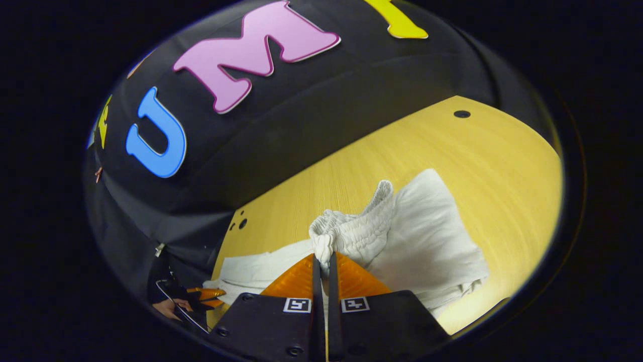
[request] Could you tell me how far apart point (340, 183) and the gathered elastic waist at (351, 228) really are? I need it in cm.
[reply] Around 21.3 cm.
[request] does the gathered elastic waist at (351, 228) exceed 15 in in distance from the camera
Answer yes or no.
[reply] No.
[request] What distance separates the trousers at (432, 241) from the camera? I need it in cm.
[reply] Around 13.1 cm.
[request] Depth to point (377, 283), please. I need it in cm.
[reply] Around 7.6 cm.
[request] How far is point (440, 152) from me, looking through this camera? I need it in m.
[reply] Around 0.247 m.
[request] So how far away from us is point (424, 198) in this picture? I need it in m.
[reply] Around 0.168 m.
